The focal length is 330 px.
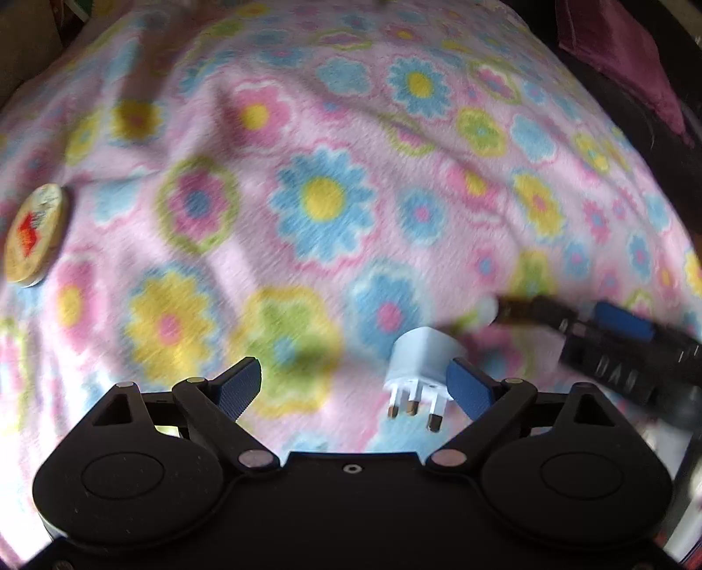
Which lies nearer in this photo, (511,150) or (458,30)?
(511,150)

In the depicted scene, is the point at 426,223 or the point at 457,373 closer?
the point at 457,373

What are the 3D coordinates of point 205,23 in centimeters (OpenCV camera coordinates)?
(-18.2, -32.0, 27.2)

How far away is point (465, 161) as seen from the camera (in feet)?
0.737

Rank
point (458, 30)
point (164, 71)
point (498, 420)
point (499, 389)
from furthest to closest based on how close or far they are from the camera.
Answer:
point (458, 30) → point (164, 71) → point (499, 389) → point (498, 420)

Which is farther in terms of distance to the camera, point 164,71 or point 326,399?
point 164,71

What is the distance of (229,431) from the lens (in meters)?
0.069

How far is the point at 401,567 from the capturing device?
0.114 ft

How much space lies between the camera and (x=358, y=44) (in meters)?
0.244

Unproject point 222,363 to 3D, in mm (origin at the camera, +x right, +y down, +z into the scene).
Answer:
(-69, 41, 160)

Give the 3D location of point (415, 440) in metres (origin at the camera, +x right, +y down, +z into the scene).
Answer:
(0.033, 0.084, 0.164)

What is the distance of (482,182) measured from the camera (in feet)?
0.707

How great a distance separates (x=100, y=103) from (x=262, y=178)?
0.182 metres

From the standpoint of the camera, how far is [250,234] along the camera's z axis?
6.90 inches

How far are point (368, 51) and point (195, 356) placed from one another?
278 millimetres

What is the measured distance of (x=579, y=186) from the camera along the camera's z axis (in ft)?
0.791

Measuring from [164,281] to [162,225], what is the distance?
0.101 ft

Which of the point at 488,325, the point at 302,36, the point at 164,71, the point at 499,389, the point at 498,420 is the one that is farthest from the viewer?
the point at 302,36

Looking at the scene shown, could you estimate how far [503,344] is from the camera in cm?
19.6

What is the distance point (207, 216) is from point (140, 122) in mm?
121

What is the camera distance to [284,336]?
0.173 meters

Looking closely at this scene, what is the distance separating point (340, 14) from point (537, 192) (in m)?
0.310

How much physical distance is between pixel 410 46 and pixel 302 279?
25.6 centimetres
